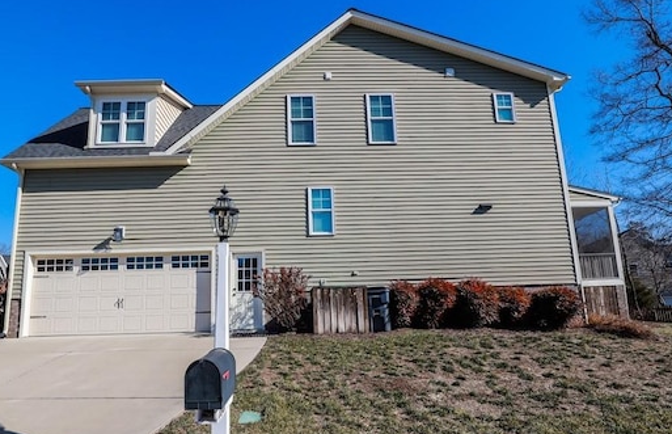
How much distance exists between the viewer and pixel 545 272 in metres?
12.0

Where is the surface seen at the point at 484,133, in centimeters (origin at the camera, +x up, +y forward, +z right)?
(243, 1269, 428)

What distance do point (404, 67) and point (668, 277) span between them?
1026 inches

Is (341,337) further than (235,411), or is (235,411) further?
(341,337)

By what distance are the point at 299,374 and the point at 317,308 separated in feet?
11.4

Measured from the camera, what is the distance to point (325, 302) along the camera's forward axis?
32.0 ft

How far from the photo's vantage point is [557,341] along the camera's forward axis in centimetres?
859

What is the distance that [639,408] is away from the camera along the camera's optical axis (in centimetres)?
523

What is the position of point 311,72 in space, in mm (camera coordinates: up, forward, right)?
(4225, 12437, -767)

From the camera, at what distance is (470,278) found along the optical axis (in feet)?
37.5

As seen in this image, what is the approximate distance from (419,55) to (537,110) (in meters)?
3.85

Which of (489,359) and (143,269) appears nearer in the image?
(489,359)

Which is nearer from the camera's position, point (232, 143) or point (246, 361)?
point (246, 361)

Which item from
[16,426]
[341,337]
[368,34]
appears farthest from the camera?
[368,34]

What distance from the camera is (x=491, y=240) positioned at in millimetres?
11970

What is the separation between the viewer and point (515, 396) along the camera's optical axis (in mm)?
5504

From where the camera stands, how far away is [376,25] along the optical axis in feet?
42.1

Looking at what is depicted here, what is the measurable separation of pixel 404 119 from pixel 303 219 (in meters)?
4.21

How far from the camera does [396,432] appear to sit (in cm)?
437

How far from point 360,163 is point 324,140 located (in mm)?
1226

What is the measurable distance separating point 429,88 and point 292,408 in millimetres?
10521

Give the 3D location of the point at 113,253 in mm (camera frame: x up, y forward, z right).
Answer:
(-976, 10627, -5960)

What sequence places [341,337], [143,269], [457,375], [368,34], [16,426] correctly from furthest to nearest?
[368,34] → [143,269] → [341,337] → [457,375] → [16,426]
